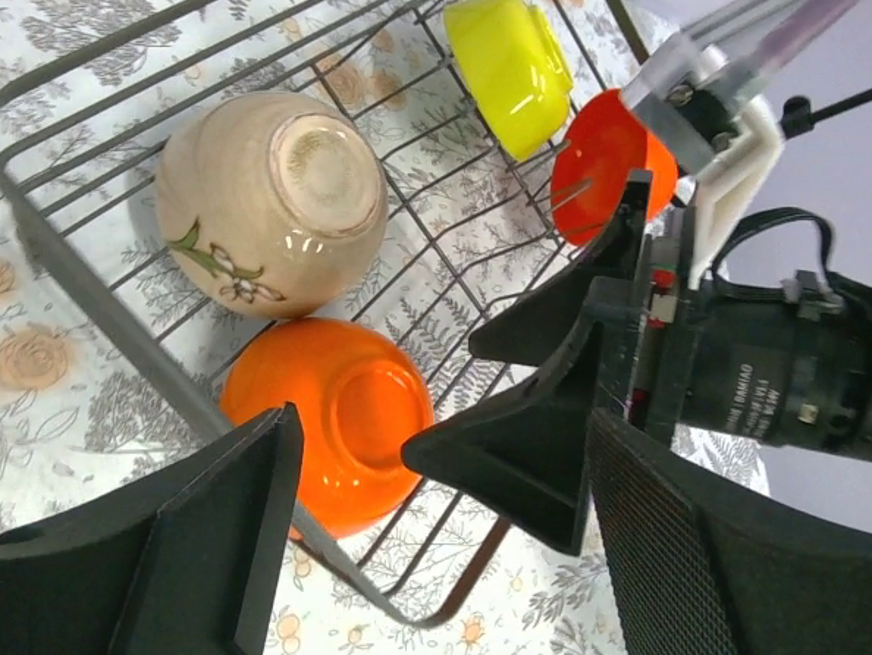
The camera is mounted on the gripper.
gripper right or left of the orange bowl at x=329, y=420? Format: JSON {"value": "right"}
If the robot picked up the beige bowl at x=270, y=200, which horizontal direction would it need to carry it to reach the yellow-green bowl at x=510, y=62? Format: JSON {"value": "right"}
